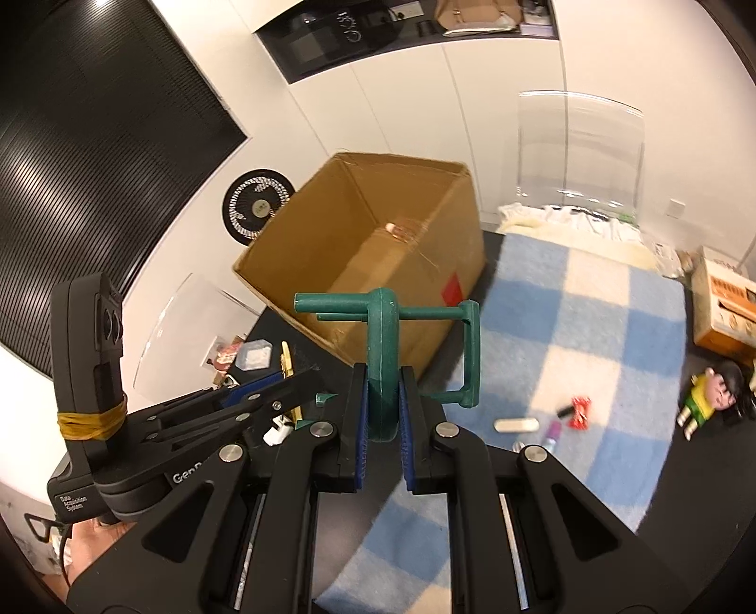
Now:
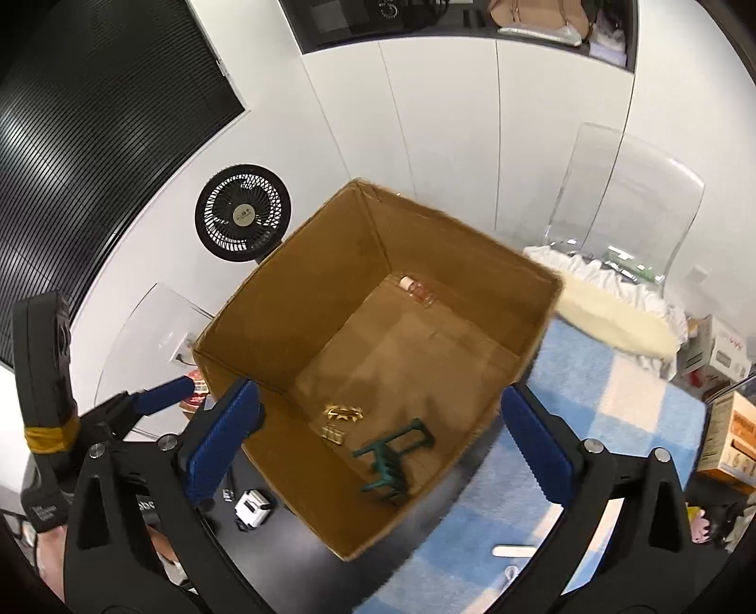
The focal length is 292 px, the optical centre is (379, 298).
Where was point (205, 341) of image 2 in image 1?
[241, 265]
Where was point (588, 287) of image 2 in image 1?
[562, 228]
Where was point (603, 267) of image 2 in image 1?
[573, 212]
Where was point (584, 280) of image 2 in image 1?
[557, 224]
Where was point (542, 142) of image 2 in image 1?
[501, 120]
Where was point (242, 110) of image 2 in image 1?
[245, 138]
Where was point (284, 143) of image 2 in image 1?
[285, 162]
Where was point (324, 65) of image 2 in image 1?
[309, 91]
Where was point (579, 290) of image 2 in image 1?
[552, 231]
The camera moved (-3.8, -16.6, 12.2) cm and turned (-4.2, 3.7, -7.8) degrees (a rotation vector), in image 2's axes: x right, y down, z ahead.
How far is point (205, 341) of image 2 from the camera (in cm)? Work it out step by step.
In image 1: (241, 265)
Lens distortion: too large to triangulate
Depth by eye ~ 28.2 cm
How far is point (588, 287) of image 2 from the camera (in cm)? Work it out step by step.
In image 1: (562, 228)
Lens distortion: too large to triangulate
Depth by eye ~ 66.4 cm
